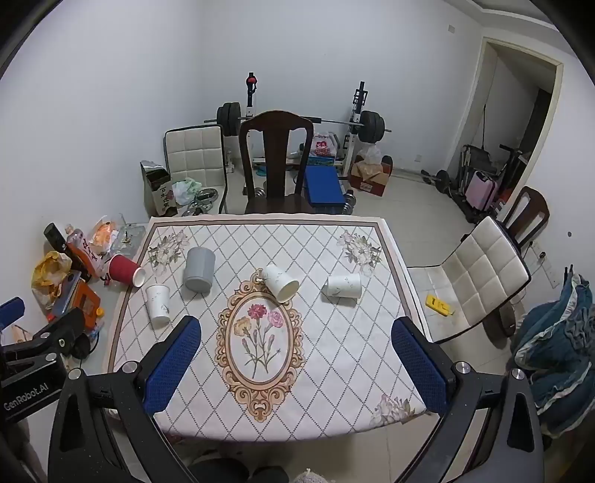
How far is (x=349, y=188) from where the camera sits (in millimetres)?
2292

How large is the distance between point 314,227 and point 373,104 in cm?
206.6

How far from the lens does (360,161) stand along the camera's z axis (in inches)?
84.60

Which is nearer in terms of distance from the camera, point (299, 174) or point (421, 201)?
point (299, 174)

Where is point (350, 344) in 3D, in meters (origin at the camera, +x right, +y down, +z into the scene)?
(0.139, 0.233, 0.536)

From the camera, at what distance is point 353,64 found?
1.637m

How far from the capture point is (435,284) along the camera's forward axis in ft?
3.426

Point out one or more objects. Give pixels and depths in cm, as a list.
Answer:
- red paper cup (126,269): 54.5 cm
- white padded chair (472,282): 88.7 cm
- grey mug (199,269): 56.4 cm
- white paper cup (158,304): 50.3 cm
- dark wooden chair (275,159): 128.1 cm
- patterned tablecloth (334,356): 51.4 cm

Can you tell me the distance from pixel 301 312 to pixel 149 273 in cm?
49.1

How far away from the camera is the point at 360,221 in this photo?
2.759 ft

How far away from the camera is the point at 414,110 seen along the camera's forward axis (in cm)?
200.3

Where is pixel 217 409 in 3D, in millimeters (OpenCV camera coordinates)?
(-175, 354, 405)

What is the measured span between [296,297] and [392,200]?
6.751 feet

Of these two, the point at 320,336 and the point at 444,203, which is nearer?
the point at 320,336

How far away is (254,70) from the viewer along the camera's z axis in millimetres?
1643

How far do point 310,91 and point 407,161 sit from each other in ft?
5.027

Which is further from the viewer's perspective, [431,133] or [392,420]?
[431,133]

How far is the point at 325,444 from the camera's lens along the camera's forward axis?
849 millimetres
